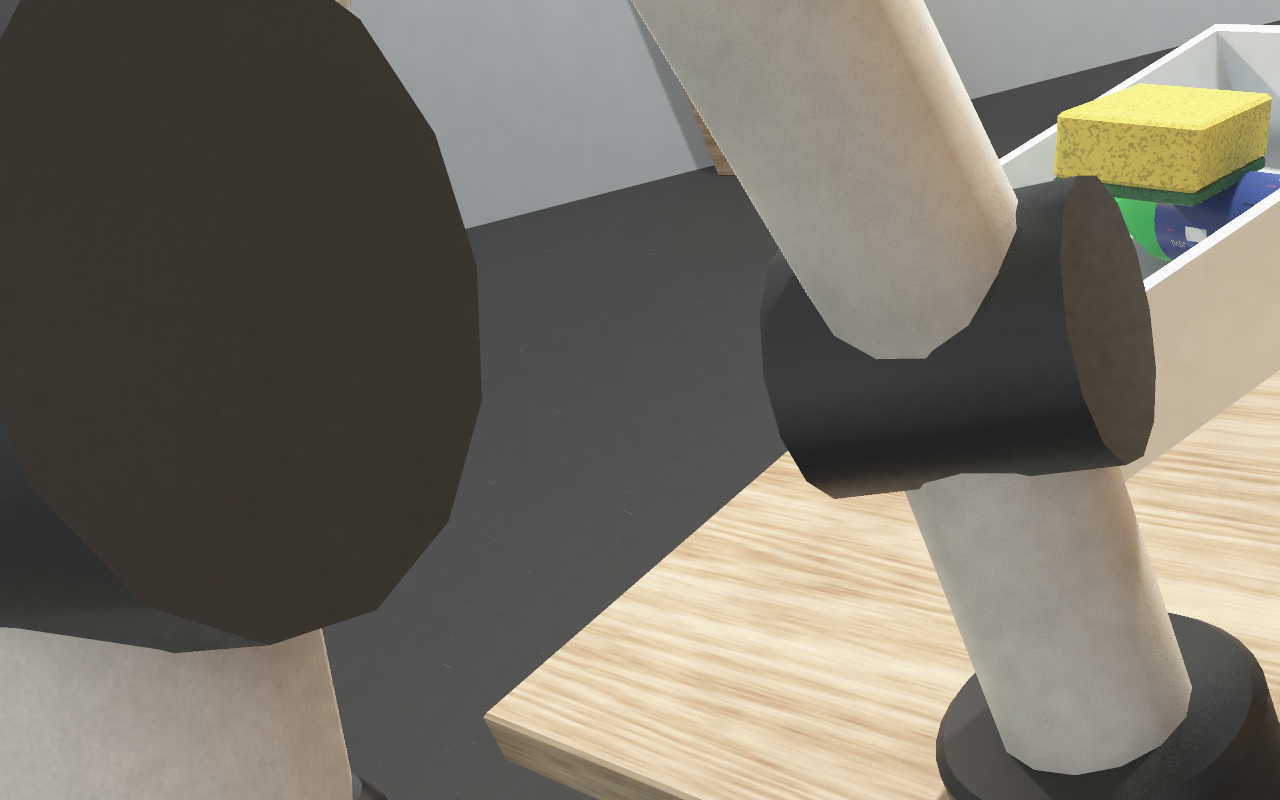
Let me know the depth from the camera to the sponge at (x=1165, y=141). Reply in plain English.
Looking through the camera, the sponge at (x=1165, y=141) is about 80.5 cm away.

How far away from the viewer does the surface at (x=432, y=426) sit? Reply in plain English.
Looking through the camera, the surface at (x=432, y=426) is about 23.3 cm away.

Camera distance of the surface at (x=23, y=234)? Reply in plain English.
The scene depth at the surface at (x=23, y=234) is 18.0 cm.

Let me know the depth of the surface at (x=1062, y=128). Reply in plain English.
Seen from the camera, the surface at (x=1062, y=128) lies at a depth of 83.2 cm.

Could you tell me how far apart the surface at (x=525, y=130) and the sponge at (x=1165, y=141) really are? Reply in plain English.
distance from the surface at (x=525, y=130) to the sponge at (x=1165, y=141) is roughly 320.8 cm

